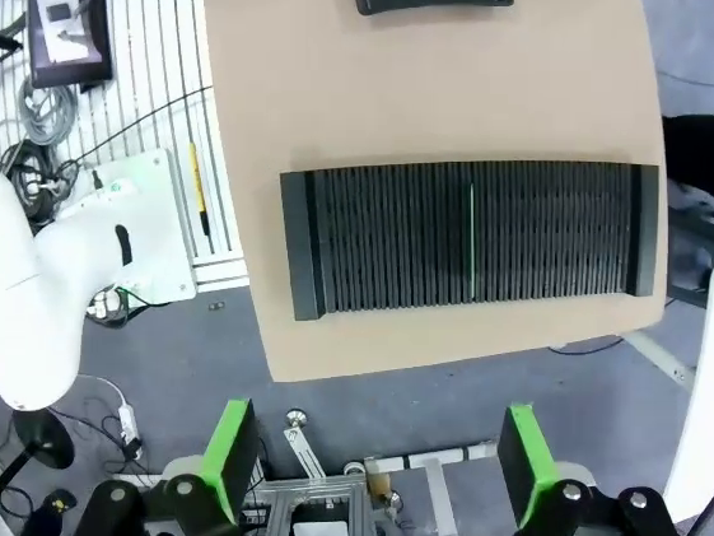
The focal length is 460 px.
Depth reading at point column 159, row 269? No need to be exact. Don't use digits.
seventy-one centimetres
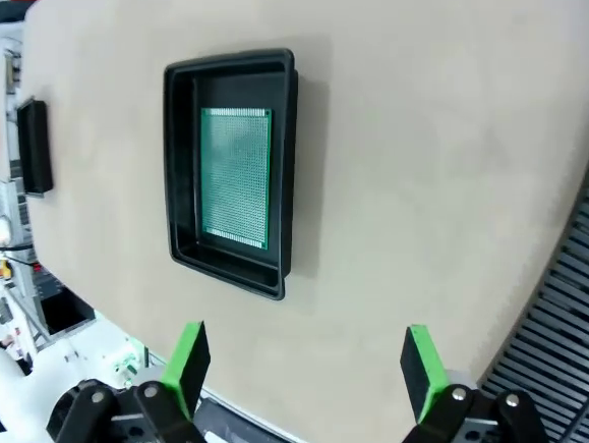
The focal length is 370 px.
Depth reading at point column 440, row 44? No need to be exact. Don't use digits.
twenty centimetres
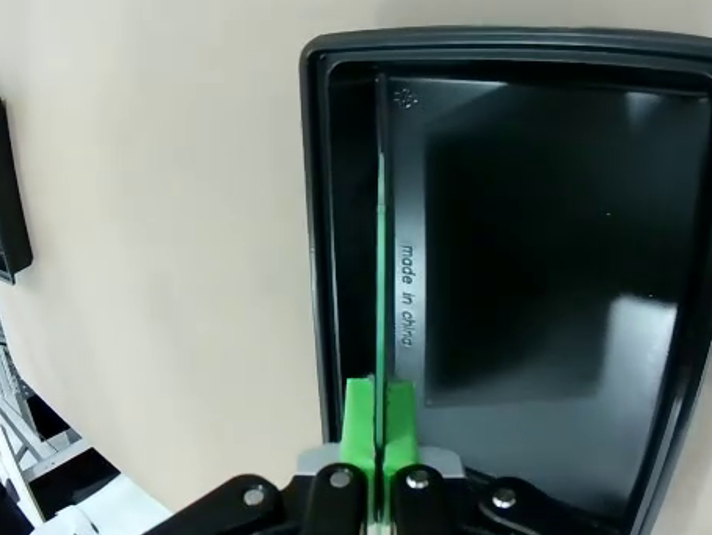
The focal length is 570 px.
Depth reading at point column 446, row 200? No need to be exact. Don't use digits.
twenty centimetres
